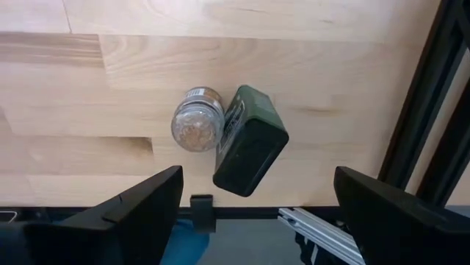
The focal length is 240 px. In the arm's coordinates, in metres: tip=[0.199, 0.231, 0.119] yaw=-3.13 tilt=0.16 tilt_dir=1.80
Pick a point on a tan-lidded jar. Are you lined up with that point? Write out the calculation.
Tan-lidded jar: pixel (198, 121)
Where the gripper would land: (250, 126)
Gap right in the picture ≈ -0.035 m
Gap up in the picture ≈ -0.006 m, after correcting for the viewing angle (in raw pixels, the point is above the landing spot)
Picture right, in the arm's axes = (cos(yaw), sin(yaw)) = (cos(-3.13), sin(-3.13)) = (-1.000, -0.012)
Picture up, in the arm's axes = (-sin(yaw), cos(yaw)) = (0.012, -1.000)
Move = gap right × picture right + gap up × picture up = -0.035 × (-1.000, -0.012) + (-0.006) × (0.012, -1.000) = (0.035, 0.006) m
Goal = tip + move = (0.199, 0.231) + (0.035, 0.006) = (0.234, 0.237) m
Length of the move = √(0.035² + 0.006²) = 0.036 m
Lined up (within 0.02 m)? 0.036 ≥ 0.02, so no
